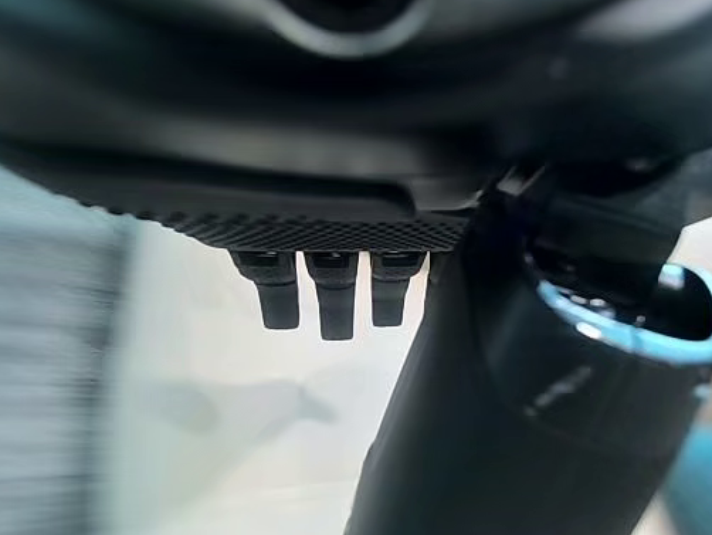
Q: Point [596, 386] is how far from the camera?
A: 5.8 cm
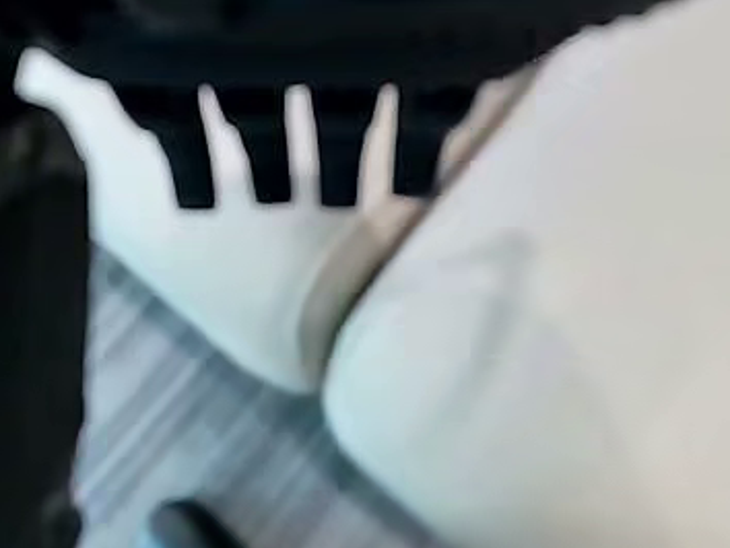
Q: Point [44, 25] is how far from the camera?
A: 6.3 cm
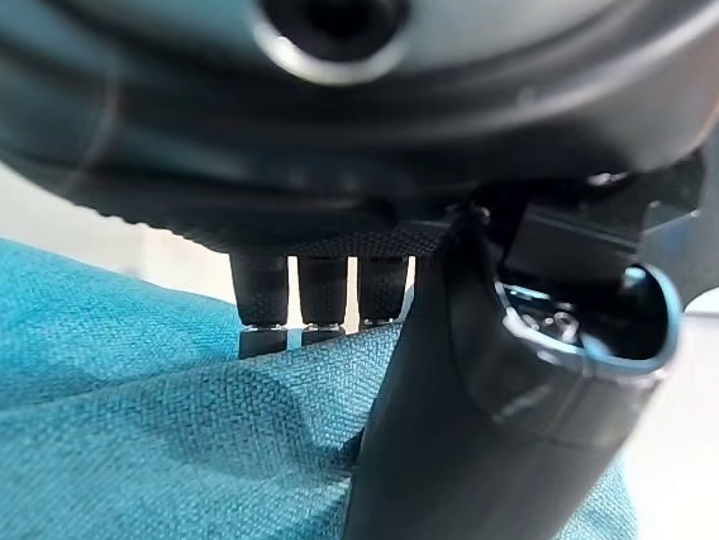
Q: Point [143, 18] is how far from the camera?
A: 4.8 cm
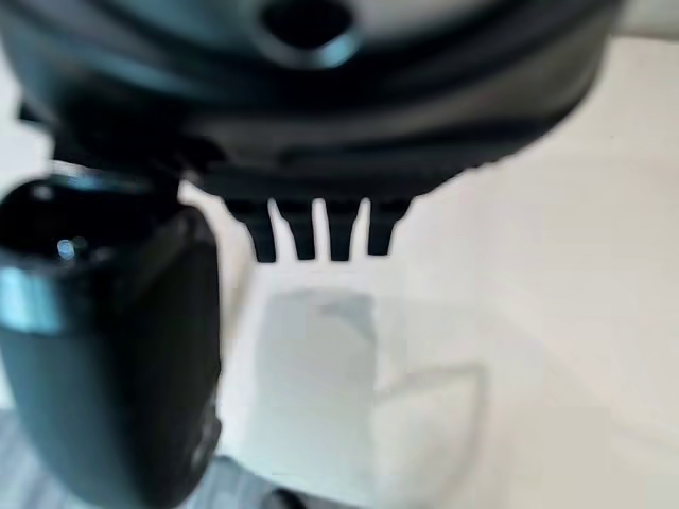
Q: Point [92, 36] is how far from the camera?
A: 4.4 cm
